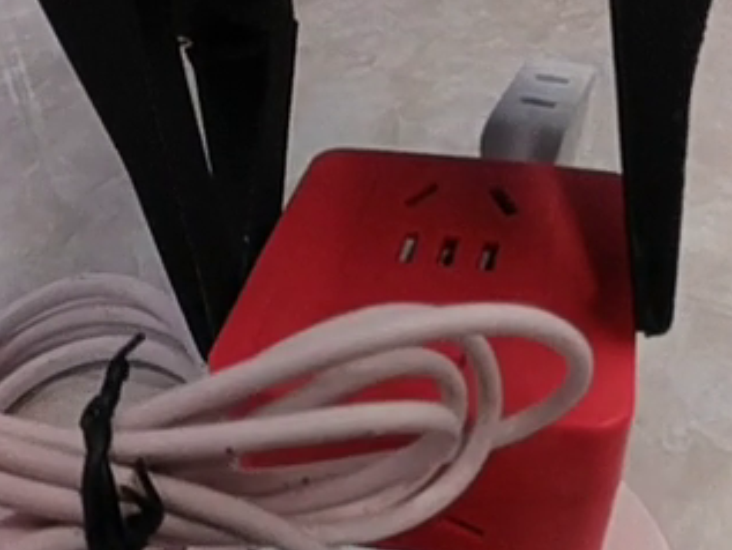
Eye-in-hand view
Question: The point at (28, 523) — depth? (in mm)
Answer: ~71 mm

Question: Estimate the distance between the camera and the point at (331, 130). (in mm)
Answer: ~315 mm

Question: Which lies at the greater depth: the point at (114, 276) or the socket located at (529, 518)?
Answer: the point at (114, 276)

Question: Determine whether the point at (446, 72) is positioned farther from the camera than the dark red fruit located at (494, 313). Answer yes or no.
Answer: I can't find the dark red fruit in this picture.

